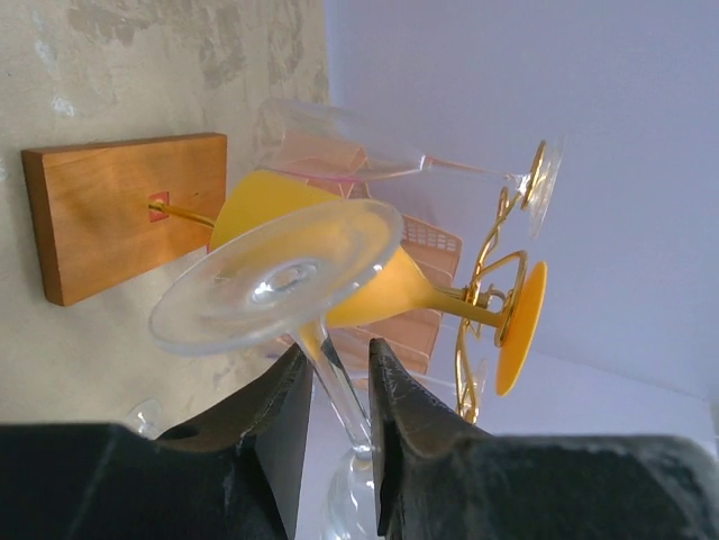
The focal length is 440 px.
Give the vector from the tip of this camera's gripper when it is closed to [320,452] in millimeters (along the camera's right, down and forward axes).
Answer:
(-89, 365, 801)

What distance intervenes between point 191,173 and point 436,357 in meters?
0.829

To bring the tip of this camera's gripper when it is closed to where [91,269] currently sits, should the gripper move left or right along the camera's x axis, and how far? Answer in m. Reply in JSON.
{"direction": "left", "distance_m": 0.218}

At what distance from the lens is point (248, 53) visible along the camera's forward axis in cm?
51.2

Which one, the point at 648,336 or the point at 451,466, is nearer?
the point at 451,466

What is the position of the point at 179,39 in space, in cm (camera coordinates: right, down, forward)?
(-17.5, -22.0, 40.7)

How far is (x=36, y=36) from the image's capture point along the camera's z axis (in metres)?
0.292

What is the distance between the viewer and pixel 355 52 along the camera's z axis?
72.0 cm

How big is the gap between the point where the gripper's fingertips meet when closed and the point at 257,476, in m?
0.080

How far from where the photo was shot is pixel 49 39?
0.983 feet

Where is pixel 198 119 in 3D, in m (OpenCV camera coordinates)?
(-0.177, -0.163, 0.459)

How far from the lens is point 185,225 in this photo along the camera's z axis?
0.455 m

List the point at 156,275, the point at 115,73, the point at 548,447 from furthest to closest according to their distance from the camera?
the point at 156,275 → the point at 115,73 → the point at 548,447

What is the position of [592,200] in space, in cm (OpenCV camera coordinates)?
(39.9, -12.8, 76.2)

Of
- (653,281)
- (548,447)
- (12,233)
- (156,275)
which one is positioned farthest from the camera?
(653,281)

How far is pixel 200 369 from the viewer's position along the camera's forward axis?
0.588 meters

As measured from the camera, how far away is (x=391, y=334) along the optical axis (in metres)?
0.868

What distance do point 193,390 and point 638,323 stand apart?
88.4 centimetres

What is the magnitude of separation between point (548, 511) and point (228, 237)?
0.222m

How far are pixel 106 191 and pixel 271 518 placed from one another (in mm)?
350

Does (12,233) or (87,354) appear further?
(87,354)

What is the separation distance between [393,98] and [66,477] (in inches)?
31.29

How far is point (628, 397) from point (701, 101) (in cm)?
70.4

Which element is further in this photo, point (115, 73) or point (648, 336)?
point (648, 336)

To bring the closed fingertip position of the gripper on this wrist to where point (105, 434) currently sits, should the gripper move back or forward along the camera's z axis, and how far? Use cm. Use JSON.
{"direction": "back", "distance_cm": 11.4}

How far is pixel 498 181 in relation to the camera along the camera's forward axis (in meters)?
0.802

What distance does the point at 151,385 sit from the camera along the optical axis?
499 mm
